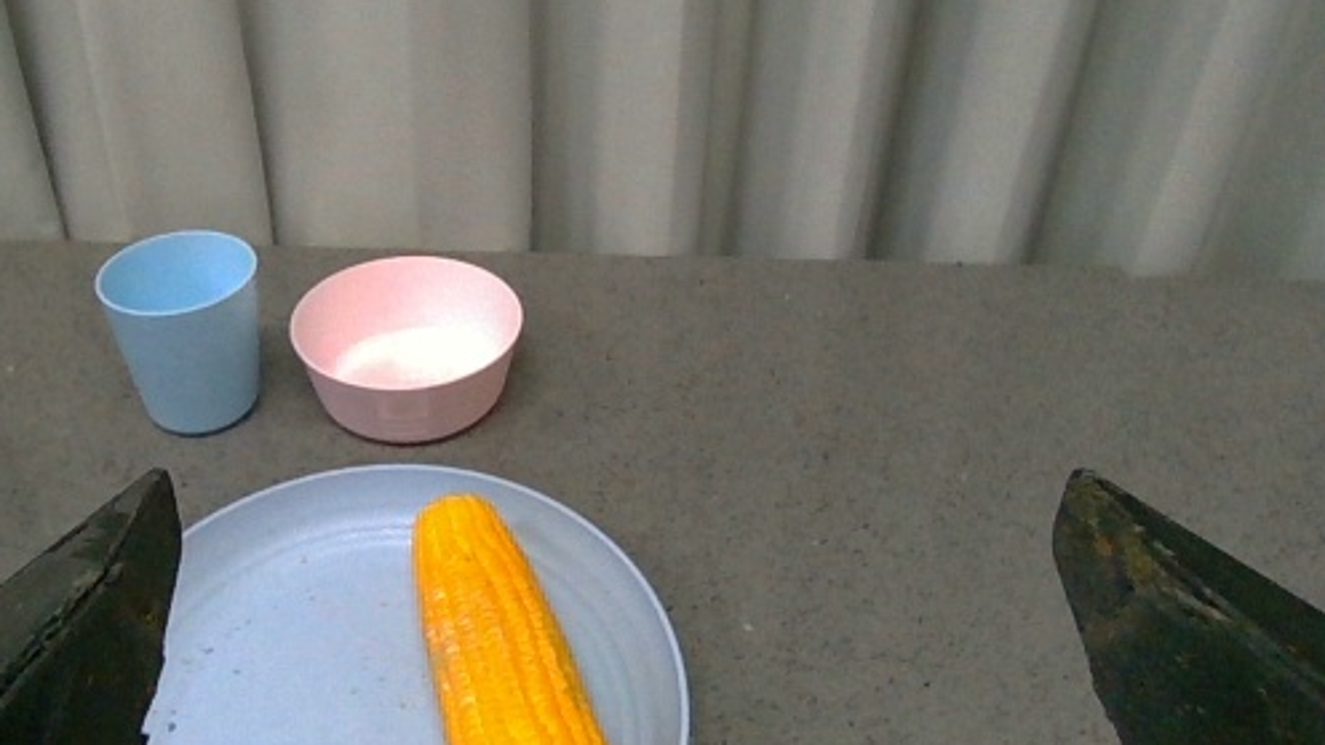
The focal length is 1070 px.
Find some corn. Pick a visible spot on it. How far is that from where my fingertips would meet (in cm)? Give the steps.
Where the fingertips would meet: at (592, 497), depth ≈ 10.0 cm
Corn: at (514, 687), depth ≈ 35.3 cm
Ahead = object depth - fingertip depth = 35.3 - 10.0 = 25.3 cm
Right of the fingertips ≈ -0.6 cm
Down from the fingertips ≈ 12.0 cm
Distance = sqrt(ahead^2 + right^2 + down^2) = sqrt(25.3^2 + (-0.6)^2 + 12.0^2) = 28.0 cm
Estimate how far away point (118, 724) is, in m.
0.087
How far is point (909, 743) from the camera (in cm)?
38.7
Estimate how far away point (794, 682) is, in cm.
41.0
